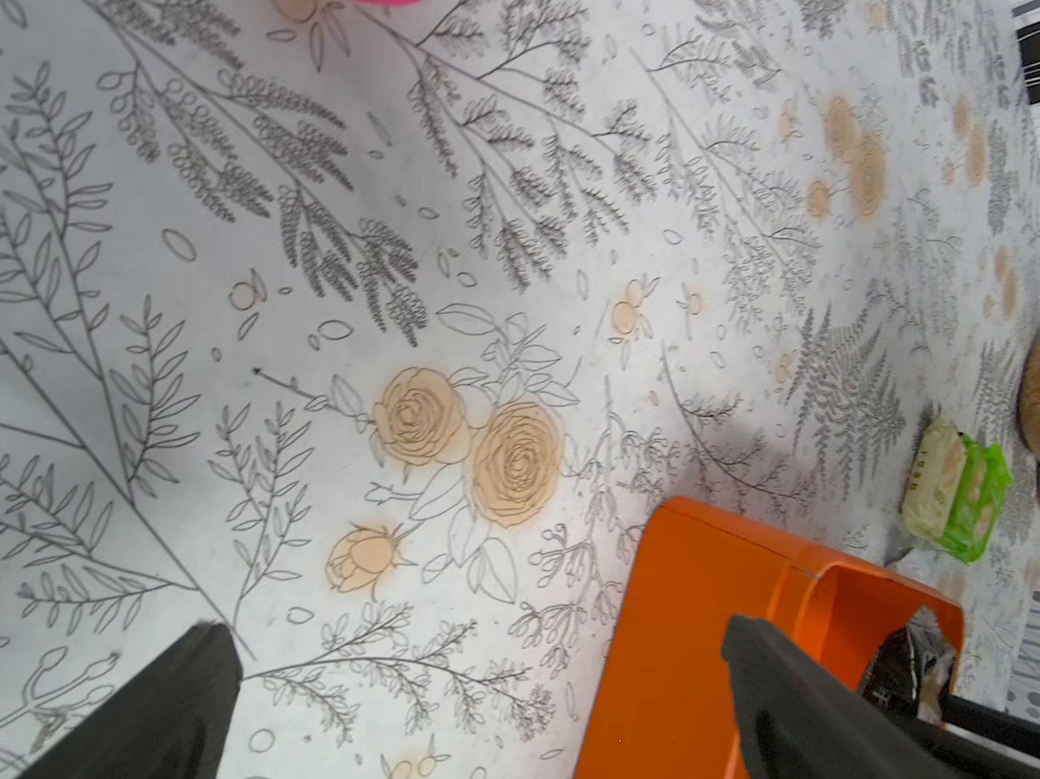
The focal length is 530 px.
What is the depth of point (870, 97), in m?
0.285
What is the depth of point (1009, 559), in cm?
52.5
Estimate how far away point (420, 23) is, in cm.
14.3
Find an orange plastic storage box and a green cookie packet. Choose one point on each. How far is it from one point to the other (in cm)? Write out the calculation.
Orange plastic storage box: at (719, 567), depth ≈ 18.5 cm
Green cookie packet: at (959, 472), depth ≈ 36.9 cm
Gap in the image plane ≈ 25.7 cm
Depth gap = 36.9 − 18.5 = 18.4 cm
Distance = √(gap in the image plane² + depth gap²) = √(25.7² + 18.4²) = 31.6 cm
